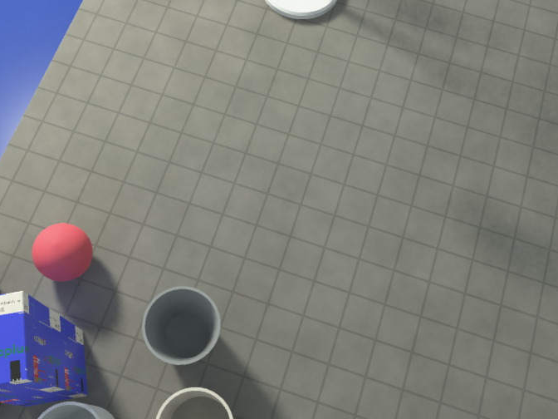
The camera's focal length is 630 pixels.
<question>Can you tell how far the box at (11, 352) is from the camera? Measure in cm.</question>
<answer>Measured from the camera, the box at (11, 352) is 50.6 centimetres away.</answer>
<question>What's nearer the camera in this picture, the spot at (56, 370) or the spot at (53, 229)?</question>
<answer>Of the spot at (56, 370) and the spot at (53, 229), nearest the camera position is the spot at (56, 370).</answer>
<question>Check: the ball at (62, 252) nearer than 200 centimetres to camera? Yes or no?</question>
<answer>Yes.</answer>
